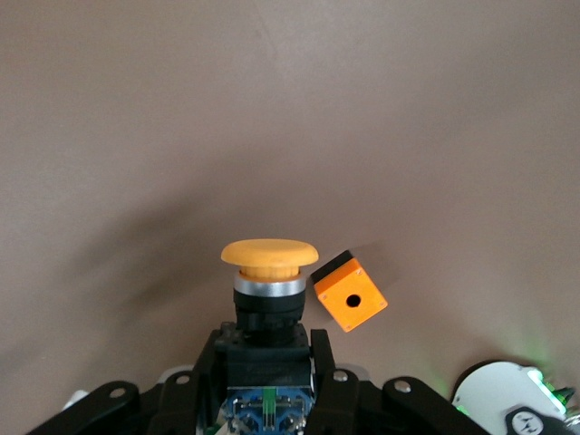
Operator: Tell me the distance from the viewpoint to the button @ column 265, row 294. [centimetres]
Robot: 13.0 centimetres.
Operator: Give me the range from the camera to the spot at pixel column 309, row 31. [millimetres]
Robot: 428 millimetres.
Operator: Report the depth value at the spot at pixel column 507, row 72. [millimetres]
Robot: 472 millimetres.
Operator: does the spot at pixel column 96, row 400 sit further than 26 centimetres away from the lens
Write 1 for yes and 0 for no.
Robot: 0
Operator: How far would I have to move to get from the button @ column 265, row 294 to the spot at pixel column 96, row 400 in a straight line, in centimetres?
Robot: 6.1 centimetres.
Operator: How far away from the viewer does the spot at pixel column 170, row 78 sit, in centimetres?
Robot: 42.7 centimetres.
